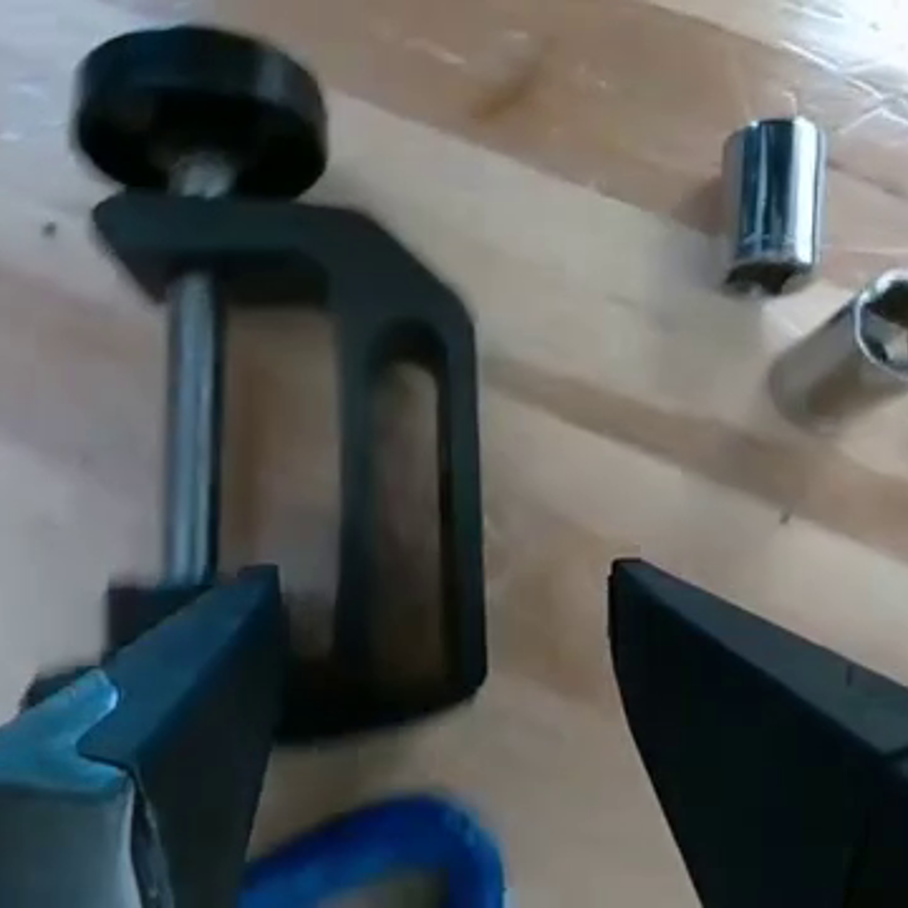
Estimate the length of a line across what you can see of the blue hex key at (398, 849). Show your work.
True span ≈ 3.4 cm
Edges: (276, 849), (498, 849)
Apparent span = 498 − 276 = 222 px
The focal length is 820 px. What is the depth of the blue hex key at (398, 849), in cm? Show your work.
Distance = focal length × true span ÷ apparent span = 820 × 3.4 ÷ 222 = 12.6 cm
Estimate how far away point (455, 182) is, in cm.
15.4
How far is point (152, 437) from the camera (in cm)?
14.4
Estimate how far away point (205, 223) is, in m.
0.12
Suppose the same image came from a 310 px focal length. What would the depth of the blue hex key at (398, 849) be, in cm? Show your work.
Distance = focal length × true span ÷ apparent span = 310 × 3.4 ÷ 222 = 4.7 cm
